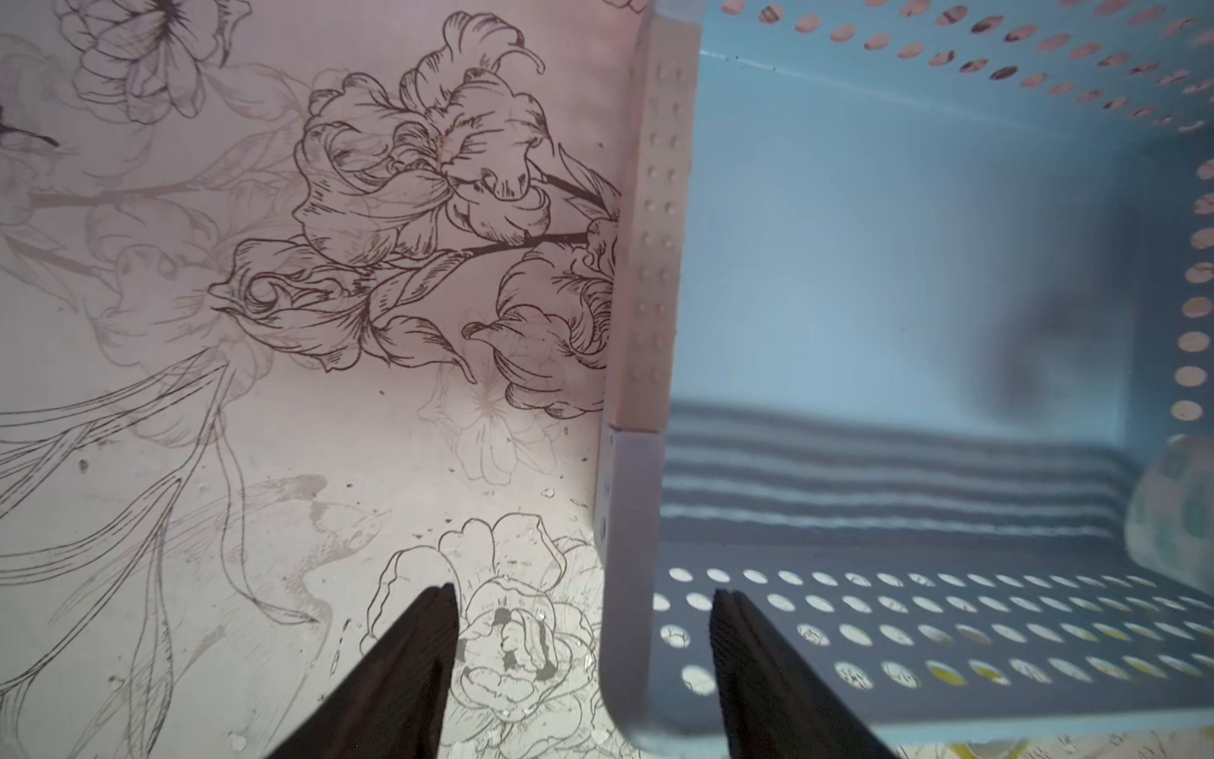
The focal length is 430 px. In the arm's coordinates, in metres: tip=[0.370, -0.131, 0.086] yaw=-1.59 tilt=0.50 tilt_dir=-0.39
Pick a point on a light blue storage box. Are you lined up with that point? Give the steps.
Light blue storage box: at (920, 264)
Where the gripper would land: (587, 613)
Error right in the image ≈ 0.164 m
Error up in the image ≈ 0.094 m
Image right, in the arm's axes = (cos(yaw), sin(yaw)) = (cos(-1.59), sin(-1.59)) = (-0.019, -1.000)
Image up, in the arm's axes = (-sin(yaw), cos(yaw)) = (1.000, -0.019)
Move = error right × image right + error up × image up = 0.164 × (-0.019, -1.000) + 0.094 × (1.000, -0.019) = (0.091, -0.166) m
New position = tip + move = (0.370, -0.131) + (0.091, -0.166) = (0.461, -0.297) m
Length of the move = √(0.091² + (-0.166)²) = 0.189 m
Lined up (within 0.02 m)? 0.189 ≥ 0.02, so no
